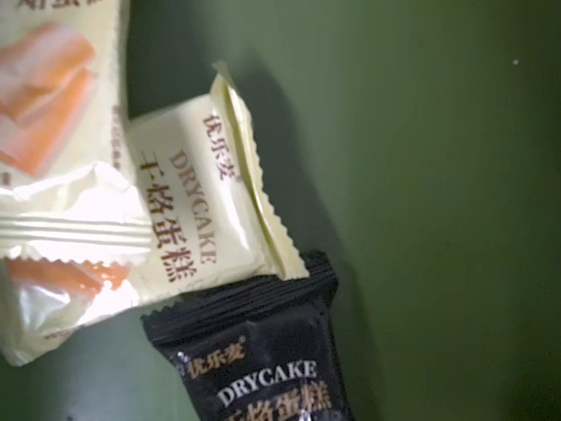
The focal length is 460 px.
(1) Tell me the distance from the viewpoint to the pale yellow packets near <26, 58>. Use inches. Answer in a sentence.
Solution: I'd say 4.0 inches.
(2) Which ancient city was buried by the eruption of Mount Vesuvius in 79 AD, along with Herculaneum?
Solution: Pompeii
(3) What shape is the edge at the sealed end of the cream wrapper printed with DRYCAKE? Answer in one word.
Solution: Zigzag
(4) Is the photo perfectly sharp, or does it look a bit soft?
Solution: It looks a bit soft and slightly blurry, though the larger printed words can still be read.
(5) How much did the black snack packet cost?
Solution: I can't tell from the photo what the black packet cost.
